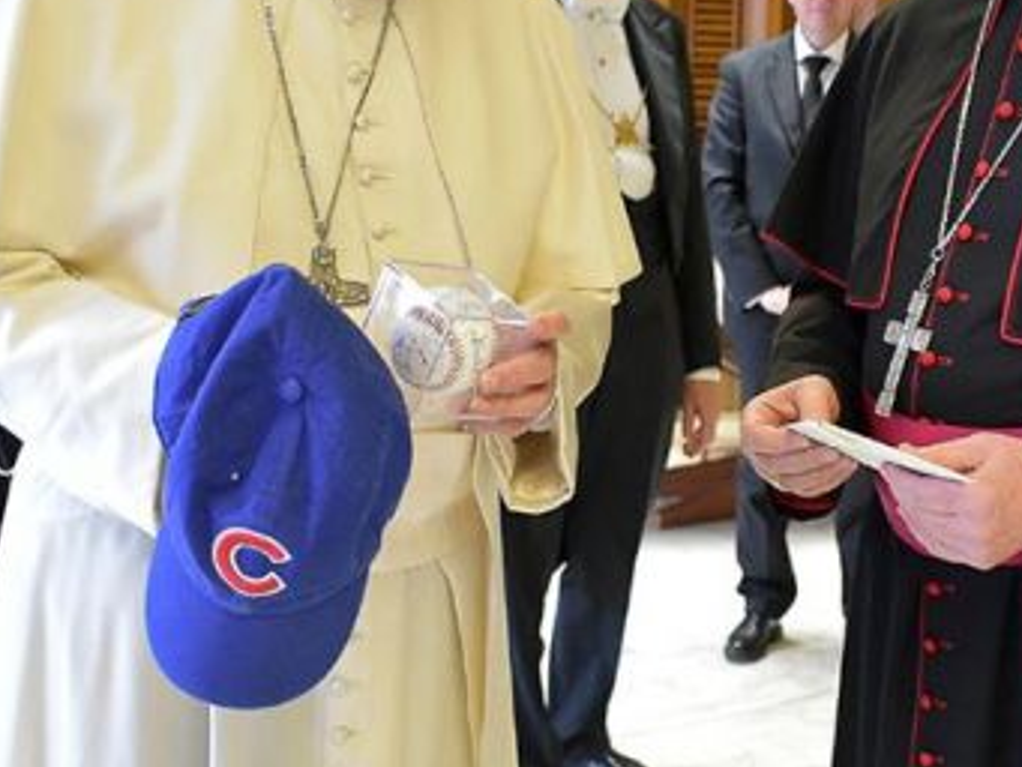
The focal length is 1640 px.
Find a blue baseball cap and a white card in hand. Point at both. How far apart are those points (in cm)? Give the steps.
Blue baseball cap: pixel (268, 489), depth ≈ 100.7 cm
White card in hand: pixel (870, 450), depth ≈ 113.5 cm
Gap in the image plane ≈ 38.7 cm
Depth gap = 113.5 − 100.7 = 12.8 cm
Distance = √(gap in the image plane² + depth gap²) = √(38.7² + 12.8²) = 40.8 cm
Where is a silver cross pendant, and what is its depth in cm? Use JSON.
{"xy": [903, 346], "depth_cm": 134.1}
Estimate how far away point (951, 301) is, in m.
1.317
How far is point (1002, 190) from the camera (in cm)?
132.1
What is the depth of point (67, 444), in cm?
113.3
